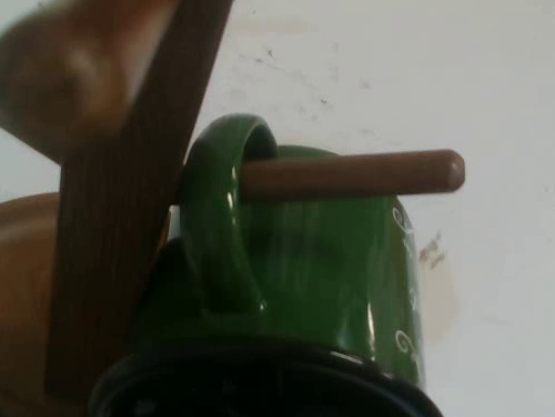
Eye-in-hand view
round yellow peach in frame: NO.
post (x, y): (138, 166)
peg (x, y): (359, 176)
